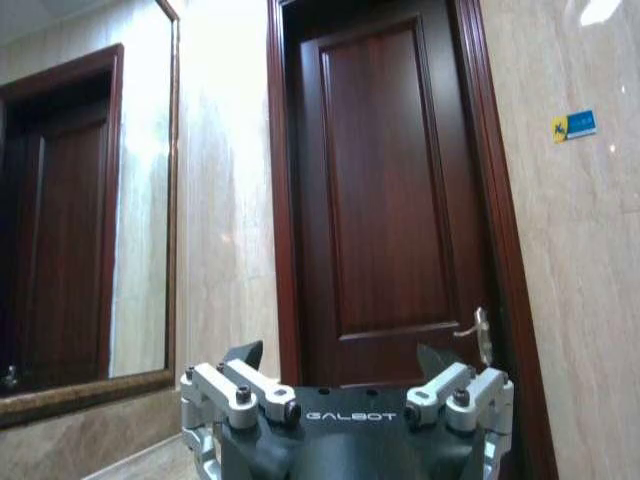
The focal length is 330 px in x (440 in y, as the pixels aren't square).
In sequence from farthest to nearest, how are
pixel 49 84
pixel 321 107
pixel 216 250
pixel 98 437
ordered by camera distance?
pixel 49 84
pixel 321 107
pixel 216 250
pixel 98 437

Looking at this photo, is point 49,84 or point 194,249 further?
point 49,84

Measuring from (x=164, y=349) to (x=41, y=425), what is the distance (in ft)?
1.277

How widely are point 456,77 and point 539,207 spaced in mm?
489

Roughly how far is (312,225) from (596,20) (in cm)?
110.3

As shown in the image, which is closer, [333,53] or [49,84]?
[333,53]

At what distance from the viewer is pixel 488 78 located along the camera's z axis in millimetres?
1118

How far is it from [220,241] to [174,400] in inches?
17.97

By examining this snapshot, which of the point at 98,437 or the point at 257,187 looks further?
the point at 257,187

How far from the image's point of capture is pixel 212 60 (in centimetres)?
145.2

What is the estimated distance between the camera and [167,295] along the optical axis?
112.5 centimetres

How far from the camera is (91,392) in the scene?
82.1cm

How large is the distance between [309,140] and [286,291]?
0.507m

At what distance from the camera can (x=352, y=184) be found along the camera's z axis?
1295 millimetres

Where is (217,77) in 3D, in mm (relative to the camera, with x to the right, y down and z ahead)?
(-474, -547, 1427)

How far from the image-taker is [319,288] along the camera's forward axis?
125.5cm

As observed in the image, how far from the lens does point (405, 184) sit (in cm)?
124.3

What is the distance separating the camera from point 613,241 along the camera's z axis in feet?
3.179

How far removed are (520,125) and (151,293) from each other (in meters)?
1.447

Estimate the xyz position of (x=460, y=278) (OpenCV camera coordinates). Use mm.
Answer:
(478, 94, 1141)

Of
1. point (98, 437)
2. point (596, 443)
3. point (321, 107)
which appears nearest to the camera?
point (98, 437)

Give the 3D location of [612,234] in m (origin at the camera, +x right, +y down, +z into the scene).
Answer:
(0.868, -0.018, 0.973)

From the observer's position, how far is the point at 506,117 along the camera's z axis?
43.43 inches
